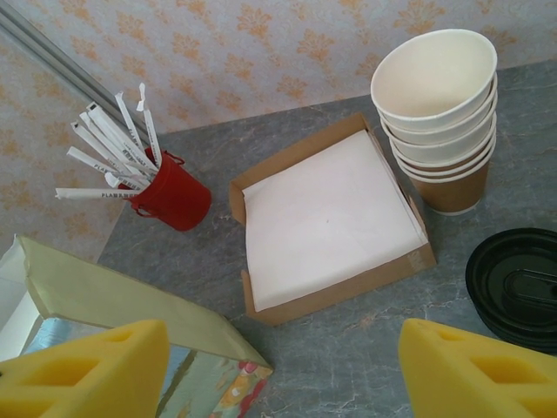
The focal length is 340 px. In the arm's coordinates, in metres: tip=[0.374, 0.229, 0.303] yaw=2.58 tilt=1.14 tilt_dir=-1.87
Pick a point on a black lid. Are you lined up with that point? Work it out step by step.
Black lid: pixel (511, 269)
Spot straight below the gripper: (438, 409)
Offset right in the image ≈ 0.089 m
Offset up in the image ≈ 0.097 m
Image right, in the arm's axes = (cos(yaw), sin(yaw)) = (cos(2.58), sin(2.58)) = (-0.846, 0.533)
Image up, in the arm's axes = (-sin(yaw), cos(yaw)) = (-0.533, -0.846)
Move = offset right × image right + offset up × image up = 0.089 × (-0.846, 0.533) + 0.097 × (-0.533, -0.846) = (-0.127, -0.035) m
Goal = tip + move = (0.374, 0.229) + (-0.127, -0.035) = (0.247, 0.194) m
Distance to move = √((-0.127)² + (-0.035)²) = 0.132 m
Lined up (within 0.02 m)? 0.132 ≥ 0.02, so no
